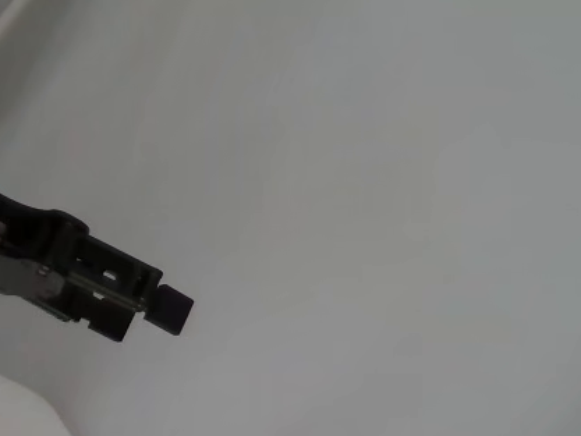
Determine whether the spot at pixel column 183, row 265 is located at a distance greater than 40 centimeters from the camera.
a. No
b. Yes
b
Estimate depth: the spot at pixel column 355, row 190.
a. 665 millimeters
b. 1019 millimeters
a
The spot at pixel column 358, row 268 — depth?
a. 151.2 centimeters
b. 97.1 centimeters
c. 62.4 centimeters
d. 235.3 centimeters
c
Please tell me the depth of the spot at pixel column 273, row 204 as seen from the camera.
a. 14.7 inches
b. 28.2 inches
b
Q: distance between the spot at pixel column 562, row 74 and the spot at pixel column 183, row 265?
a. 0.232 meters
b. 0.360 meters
b
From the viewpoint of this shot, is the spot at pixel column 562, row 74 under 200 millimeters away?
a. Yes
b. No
b
